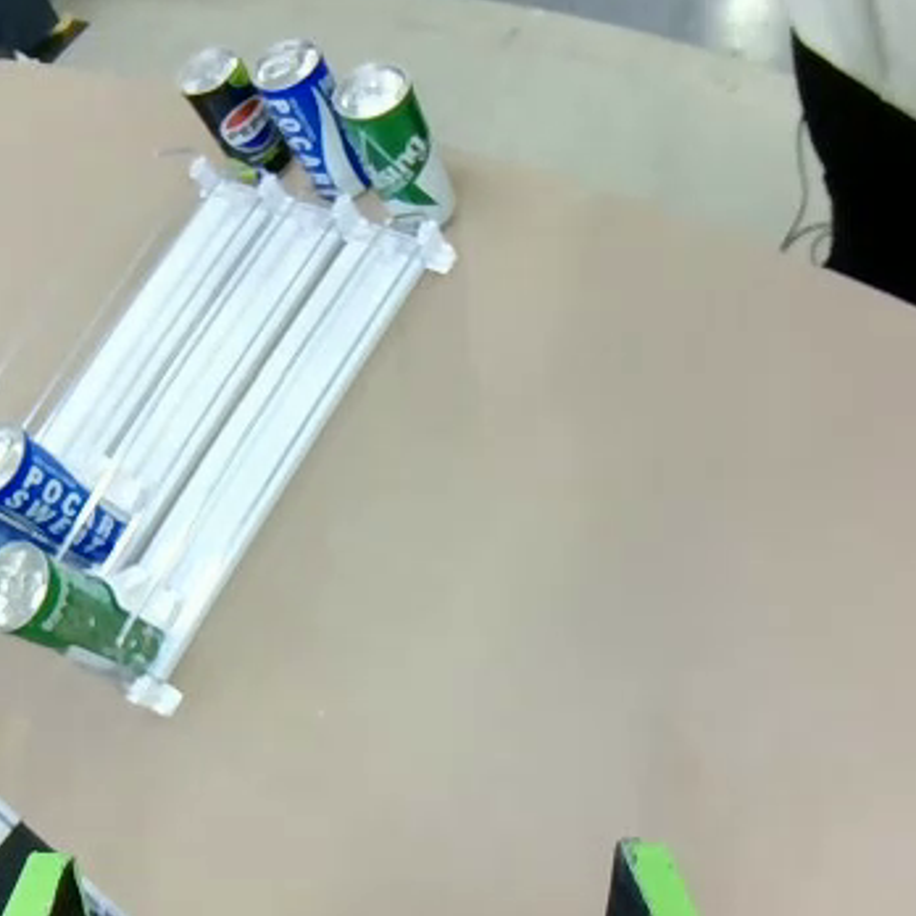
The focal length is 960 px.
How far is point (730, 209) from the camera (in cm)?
159.8
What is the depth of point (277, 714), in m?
0.596
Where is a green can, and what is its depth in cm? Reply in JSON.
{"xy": [38, 601], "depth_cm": 50.8}
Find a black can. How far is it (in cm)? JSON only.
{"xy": [214, 80], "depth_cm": 64.2}
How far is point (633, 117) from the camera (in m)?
1.723
